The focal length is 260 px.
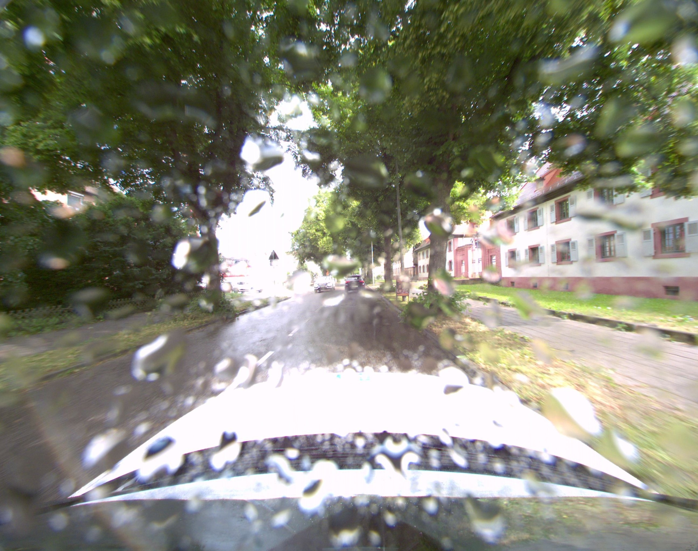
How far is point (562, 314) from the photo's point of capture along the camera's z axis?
7.37 m

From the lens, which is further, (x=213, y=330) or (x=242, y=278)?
(x=242, y=278)

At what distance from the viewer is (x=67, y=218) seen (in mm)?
12388

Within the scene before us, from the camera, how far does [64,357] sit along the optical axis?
514cm

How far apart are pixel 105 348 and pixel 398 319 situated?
7.57 metres

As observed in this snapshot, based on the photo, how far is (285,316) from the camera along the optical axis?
10.1 meters

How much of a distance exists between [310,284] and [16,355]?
47580 millimetres

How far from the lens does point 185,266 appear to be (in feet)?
54.1

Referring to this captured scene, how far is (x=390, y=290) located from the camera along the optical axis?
19025 millimetres

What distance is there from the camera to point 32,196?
9986 millimetres

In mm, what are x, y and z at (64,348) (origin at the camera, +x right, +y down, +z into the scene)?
(-6428, 1631, 5804)

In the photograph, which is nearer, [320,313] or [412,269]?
[320,313]

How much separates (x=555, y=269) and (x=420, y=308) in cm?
1773

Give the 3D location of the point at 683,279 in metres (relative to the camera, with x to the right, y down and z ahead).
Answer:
(14.99, 0.23, 11.87)

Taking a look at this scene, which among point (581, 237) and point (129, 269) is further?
point (581, 237)

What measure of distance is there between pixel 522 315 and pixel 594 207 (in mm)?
13754

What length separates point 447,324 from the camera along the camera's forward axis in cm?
675

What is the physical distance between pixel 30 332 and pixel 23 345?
73.7 inches

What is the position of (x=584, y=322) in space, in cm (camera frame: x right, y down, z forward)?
(584, 122, 662)

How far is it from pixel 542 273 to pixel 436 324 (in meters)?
19.2

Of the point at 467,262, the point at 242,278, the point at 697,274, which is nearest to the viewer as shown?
the point at 697,274

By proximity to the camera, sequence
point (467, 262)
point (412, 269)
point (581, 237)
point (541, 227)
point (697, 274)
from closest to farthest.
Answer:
point (697, 274) → point (581, 237) → point (541, 227) → point (467, 262) → point (412, 269)

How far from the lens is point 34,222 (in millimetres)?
9805
